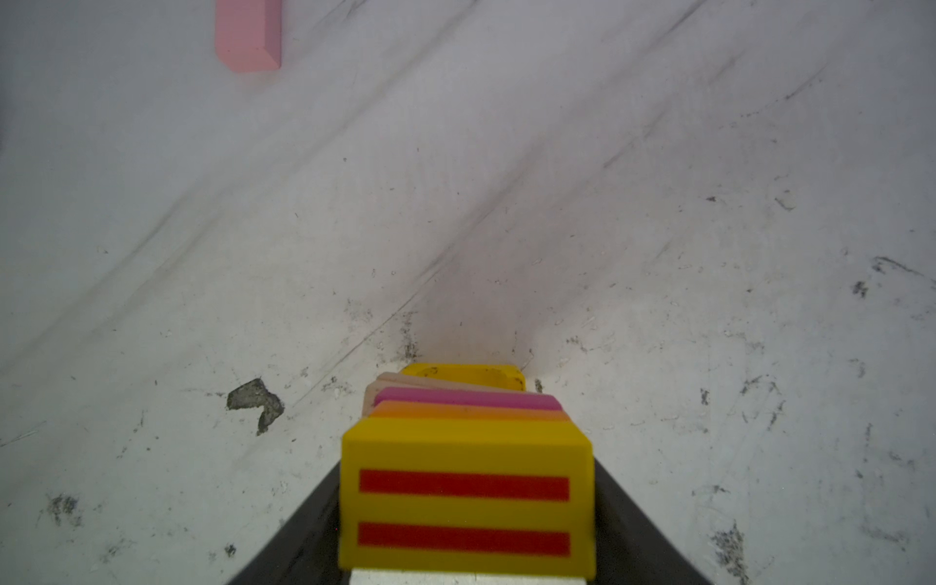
Question: How far does the hand have to reach forward to get level with the pink block at pixel <248, 21>? Use centimeters. Leave out the unit.
Answer: 16.2

Question: Q: lateral offset of the pink block at pixel <248, 21> from the end effector's fingertips. Use centimeters. Leave out the unit. Positive means right.
Answer: -11.5

